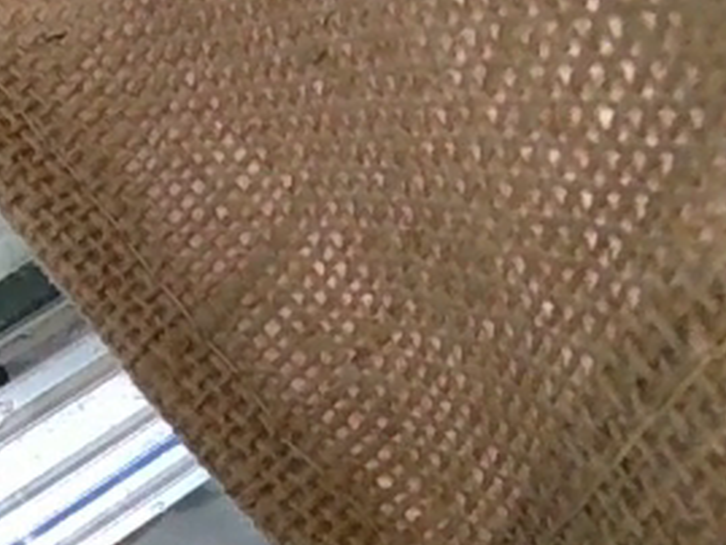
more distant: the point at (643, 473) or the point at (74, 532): the point at (74, 532)
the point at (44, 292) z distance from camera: 302 mm
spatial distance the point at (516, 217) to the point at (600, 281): 8 mm
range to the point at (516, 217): 81 mm
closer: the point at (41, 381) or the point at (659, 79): the point at (659, 79)
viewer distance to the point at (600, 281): 77 mm
